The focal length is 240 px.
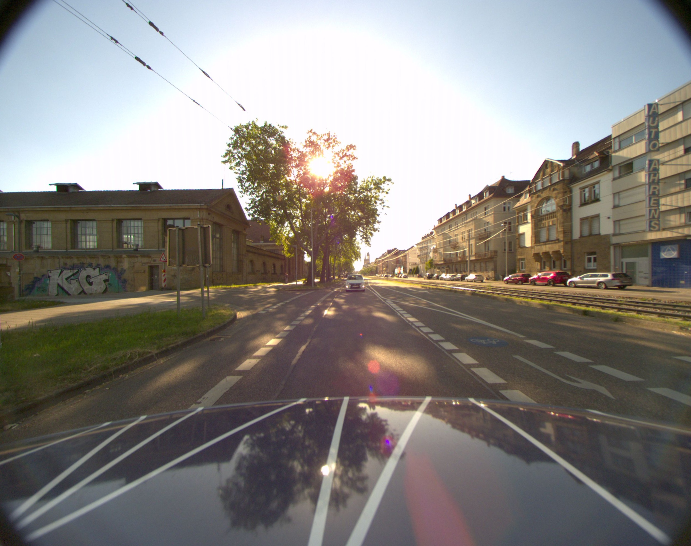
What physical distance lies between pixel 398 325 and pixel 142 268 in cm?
2162

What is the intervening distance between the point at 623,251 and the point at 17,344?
129 ft

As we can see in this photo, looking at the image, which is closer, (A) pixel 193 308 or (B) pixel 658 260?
(A) pixel 193 308

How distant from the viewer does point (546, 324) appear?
695 centimetres

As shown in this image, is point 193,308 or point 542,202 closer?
point 193,308

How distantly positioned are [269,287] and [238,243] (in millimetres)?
9350

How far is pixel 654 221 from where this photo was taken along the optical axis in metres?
20.5

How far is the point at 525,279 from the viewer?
31.2 meters

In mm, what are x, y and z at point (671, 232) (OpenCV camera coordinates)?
(26662, -3575, 19946)

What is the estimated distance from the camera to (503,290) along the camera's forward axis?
2219cm

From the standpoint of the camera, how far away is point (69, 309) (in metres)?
9.29

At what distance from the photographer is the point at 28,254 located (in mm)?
21221

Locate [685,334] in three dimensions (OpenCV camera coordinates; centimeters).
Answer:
(720, 125, 515)

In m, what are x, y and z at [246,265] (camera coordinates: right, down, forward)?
(-13.46, -1.42, 32.61)

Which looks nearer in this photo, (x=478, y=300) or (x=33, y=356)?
(x=33, y=356)

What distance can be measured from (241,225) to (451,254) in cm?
5331

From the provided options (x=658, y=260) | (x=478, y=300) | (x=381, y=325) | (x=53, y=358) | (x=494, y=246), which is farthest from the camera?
(x=494, y=246)

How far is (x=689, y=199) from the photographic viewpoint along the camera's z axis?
18.9m

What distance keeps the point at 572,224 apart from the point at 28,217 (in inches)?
2282

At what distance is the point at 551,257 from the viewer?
105 ft

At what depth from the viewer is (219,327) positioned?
7.09 metres

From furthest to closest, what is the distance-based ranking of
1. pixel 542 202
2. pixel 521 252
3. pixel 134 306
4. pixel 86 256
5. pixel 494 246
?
1. pixel 494 246
2. pixel 521 252
3. pixel 542 202
4. pixel 86 256
5. pixel 134 306

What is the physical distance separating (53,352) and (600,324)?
12854mm
